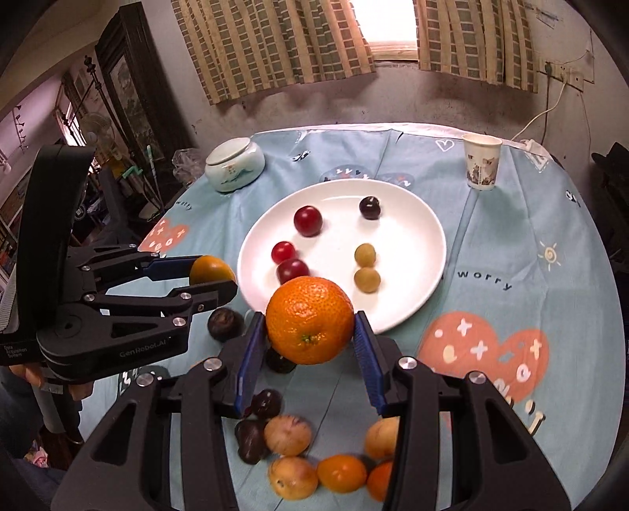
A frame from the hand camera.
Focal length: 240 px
Query: Given pixel (266, 158) and pixel (437, 244), return the one farther from the camera.
Result: Pixel (266, 158) is the more distant one.
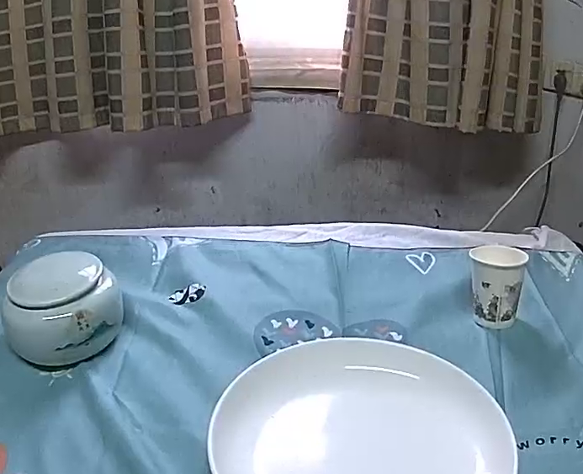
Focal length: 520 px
Query: Given pixel (29, 108) and pixel (558, 225), return the one farther from the camera.
Result: Pixel (558, 225) is the more distant one.
